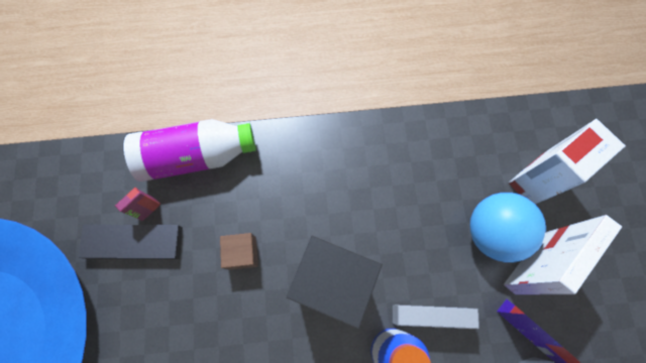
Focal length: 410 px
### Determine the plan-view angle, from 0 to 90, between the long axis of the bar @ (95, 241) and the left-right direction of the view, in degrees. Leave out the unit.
0

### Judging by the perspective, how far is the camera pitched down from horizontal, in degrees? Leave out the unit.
74

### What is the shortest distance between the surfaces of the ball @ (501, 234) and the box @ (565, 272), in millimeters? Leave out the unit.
5

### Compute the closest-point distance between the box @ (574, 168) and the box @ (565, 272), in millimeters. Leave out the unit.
31

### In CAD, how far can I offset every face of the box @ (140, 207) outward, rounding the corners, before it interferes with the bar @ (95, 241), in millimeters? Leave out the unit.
6

